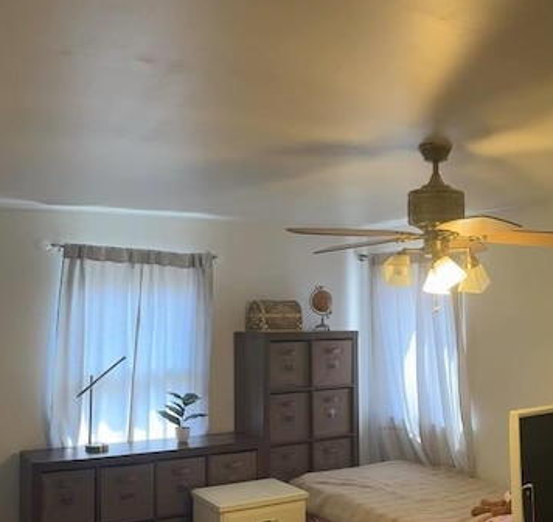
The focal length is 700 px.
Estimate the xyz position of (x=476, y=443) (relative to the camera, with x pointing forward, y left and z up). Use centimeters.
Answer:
(449, -131, -120)

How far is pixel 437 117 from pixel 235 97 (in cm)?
69

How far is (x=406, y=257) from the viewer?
3.05m

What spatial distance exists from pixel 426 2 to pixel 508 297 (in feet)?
10.1

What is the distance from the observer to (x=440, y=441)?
4.71 meters

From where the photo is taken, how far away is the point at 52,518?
12.6ft

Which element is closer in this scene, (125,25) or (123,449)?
(125,25)

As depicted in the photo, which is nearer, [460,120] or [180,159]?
[460,120]

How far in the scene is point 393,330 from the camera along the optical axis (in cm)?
518

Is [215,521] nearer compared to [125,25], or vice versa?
[125,25]

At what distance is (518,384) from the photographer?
13.8ft

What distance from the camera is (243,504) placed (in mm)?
3951

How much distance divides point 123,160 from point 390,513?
7.45 ft

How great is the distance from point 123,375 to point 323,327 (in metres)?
1.54

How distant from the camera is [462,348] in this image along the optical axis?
14.9 ft

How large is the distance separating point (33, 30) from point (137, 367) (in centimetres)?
315

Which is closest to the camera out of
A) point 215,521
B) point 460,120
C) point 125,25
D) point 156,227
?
point 125,25

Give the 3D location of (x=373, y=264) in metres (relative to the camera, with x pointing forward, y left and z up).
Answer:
(5.38, -0.75, -0.03)

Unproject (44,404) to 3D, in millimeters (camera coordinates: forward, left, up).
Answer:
(4298, 1432, -891)

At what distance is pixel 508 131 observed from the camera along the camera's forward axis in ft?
8.34

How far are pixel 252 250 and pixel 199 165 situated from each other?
6.55 feet

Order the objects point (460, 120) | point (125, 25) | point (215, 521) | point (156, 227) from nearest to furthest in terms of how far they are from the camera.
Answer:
point (125, 25)
point (460, 120)
point (215, 521)
point (156, 227)

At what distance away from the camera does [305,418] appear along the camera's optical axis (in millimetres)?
4800
